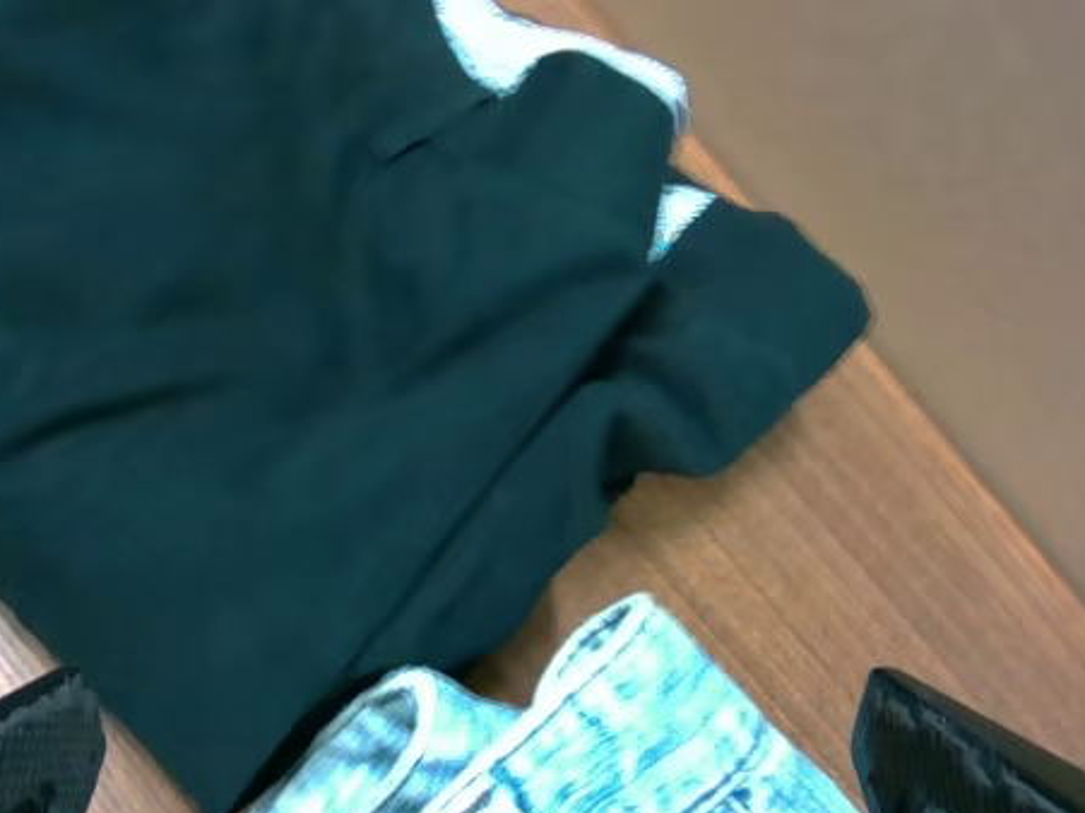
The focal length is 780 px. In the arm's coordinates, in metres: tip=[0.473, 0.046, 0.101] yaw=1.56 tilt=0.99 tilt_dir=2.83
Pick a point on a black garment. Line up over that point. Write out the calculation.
Black garment: at (203, 287)
Where the gripper would land: (320, 757)
Gap right in the picture ≈ -0.040 m
Gap up in the picture ≈ 0.105 m
Picture right, in the arm's axes = (cos(yaw), sin(yaw)) = (cos(1.56), sin(1.56)) = (0.011, 1.000)
Picture up, in the arm's axes = (-sin(yaw), cos(yaw)) = (-1.000, 0.011)
Move = gap right × picture right + gap up × picture up = -0.040 × (0.011, 1.000) + 0.105 × (-1.000, 0.011) = (-0.105, -0.039) m
Target = tip + move = (0.473, 0.046) + (-0.105, -0.039) = (0.368, 0.007) m
Distance to move = √((-0.105)² + (-0.039)²) = 0.112 m
Lined up before moving (within 0.02 m)? 0.112 ≥ 0.02, so no
